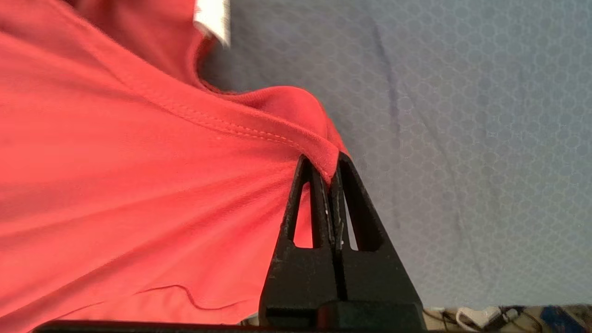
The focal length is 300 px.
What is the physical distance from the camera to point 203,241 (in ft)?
0.573

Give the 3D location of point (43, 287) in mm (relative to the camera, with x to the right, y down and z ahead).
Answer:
(-154, 74, 180)

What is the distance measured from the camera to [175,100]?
151 mm

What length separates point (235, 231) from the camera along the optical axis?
172 mm

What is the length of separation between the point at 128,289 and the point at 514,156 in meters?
0.255

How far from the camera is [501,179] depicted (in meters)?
0.187

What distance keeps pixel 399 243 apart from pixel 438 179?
50 mm

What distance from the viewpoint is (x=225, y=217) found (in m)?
0.172

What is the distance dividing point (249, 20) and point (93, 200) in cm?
13.7

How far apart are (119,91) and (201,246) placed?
97 mm

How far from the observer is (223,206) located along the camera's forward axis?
0.170 metres

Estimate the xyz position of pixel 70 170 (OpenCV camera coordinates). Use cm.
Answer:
(-13.1, 0.2, 17.1)

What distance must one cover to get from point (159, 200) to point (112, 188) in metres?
0.029

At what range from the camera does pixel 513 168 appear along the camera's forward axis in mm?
186

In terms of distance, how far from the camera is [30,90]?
0.509ft

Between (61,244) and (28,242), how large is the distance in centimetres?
1.8

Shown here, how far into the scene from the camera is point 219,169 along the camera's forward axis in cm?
16.6

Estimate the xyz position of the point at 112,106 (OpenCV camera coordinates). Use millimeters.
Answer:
(-99, -33, 159)
